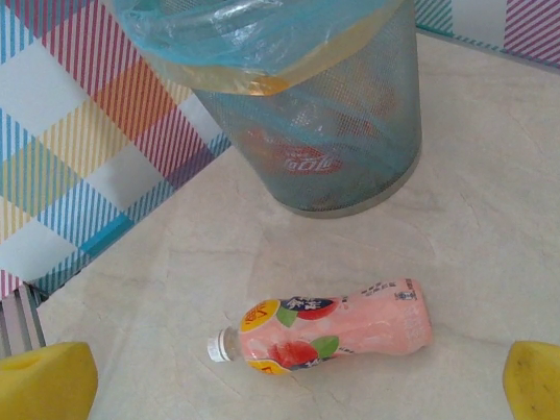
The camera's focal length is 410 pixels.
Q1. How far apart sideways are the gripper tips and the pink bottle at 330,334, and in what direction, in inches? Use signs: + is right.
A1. 1.1

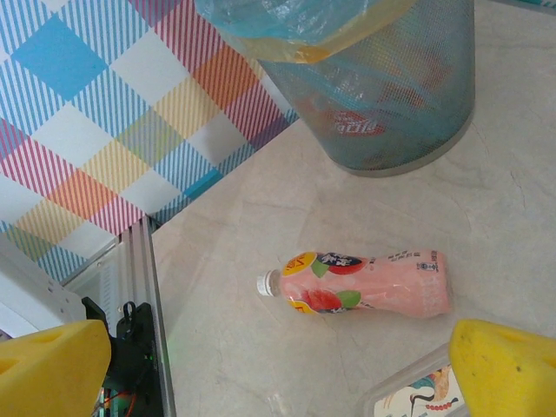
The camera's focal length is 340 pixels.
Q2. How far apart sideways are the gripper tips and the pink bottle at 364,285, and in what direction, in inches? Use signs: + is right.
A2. 3.4

